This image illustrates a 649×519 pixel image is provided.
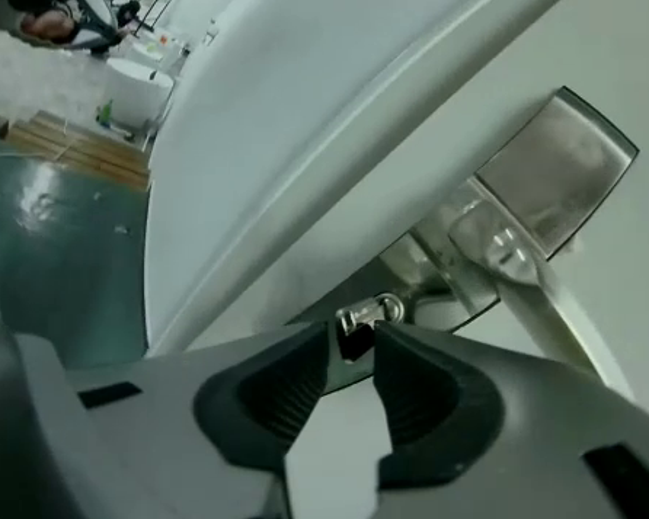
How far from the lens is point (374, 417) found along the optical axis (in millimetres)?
163

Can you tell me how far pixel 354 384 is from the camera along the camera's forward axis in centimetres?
17.5

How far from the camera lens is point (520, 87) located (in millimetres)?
100

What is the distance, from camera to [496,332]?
118 mm

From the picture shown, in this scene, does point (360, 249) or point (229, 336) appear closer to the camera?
point (360, 249)

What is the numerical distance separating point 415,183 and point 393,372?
13.6 cm

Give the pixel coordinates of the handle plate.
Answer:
[555, 167]

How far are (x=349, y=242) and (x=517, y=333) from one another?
0.144 metres

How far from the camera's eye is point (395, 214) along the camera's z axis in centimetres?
16.8

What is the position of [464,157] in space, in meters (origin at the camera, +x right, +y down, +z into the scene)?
(0.107, -0.074, 0.134)

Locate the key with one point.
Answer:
(363, 320)

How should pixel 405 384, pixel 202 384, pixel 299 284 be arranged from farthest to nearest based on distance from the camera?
pixel 299 284 → pixel 405 384 → pixel 202 384

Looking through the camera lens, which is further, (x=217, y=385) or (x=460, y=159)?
(x=460, y=159)

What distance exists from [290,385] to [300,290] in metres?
0.135

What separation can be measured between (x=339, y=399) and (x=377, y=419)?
37mm

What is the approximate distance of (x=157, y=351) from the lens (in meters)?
0.531

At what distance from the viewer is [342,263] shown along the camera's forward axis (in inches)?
7.64

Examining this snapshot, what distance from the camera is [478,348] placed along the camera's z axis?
0.069 meters

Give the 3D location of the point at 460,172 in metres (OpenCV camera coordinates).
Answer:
(0.102, -0.063, 0.137)
